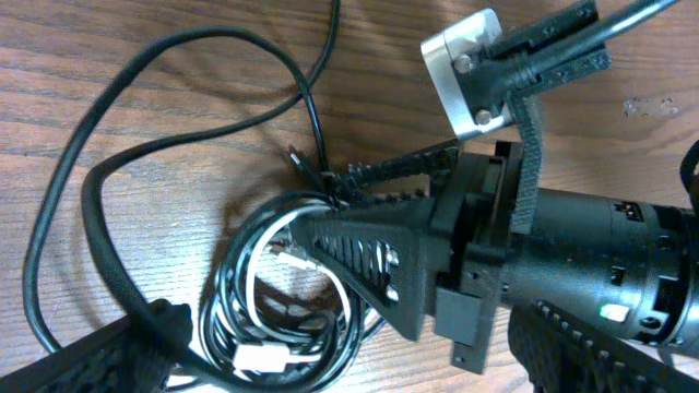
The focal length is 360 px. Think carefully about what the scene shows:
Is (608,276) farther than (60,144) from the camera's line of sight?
No

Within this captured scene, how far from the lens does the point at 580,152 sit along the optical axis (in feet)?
0.993

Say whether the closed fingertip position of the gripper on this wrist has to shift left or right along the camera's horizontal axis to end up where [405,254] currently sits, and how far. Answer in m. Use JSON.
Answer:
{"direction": "right", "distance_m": 0.021}

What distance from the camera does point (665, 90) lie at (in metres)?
0.336

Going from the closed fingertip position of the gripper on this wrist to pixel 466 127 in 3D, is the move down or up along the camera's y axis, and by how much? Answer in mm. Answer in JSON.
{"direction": "up", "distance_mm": 58}

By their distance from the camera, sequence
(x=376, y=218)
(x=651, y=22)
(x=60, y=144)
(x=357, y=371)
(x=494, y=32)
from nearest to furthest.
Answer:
1. (x=494, y=32)
2. (x=376, y=218)
3. (x=60, y=144)
4. (x=357, y=371)
5. (x=651, y=22)

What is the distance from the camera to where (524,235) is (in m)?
0.135

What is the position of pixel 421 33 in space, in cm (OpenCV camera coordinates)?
(4.5, -10.8, 23.3)

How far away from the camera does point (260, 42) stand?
19.7cm

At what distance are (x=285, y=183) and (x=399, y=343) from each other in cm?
14.5

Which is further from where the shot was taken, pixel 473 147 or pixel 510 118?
pixel 473 147

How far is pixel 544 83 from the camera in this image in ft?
0.372

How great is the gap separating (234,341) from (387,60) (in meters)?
0.192

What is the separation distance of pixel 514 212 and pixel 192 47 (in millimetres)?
175

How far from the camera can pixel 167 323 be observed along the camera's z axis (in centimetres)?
8.6

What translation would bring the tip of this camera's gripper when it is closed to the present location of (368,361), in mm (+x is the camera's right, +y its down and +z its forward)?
(12, 83, 155)

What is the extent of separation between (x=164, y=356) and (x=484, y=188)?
122 millimetres

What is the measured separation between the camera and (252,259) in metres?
0.188

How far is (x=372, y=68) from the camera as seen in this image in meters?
0.224

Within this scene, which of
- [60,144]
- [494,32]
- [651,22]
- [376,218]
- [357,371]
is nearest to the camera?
[494,32]

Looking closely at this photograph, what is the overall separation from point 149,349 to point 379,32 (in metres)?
0.208

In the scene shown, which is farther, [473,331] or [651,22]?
[651,22]

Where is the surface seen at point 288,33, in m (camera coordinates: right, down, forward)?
(-0.036, -0.093, 0.202)

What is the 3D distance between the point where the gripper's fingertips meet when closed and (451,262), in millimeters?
49

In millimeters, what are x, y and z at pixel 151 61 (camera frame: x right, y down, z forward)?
(-102, -69, 179)

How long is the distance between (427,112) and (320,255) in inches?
5.01

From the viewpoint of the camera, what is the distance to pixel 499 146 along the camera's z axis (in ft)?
0.594
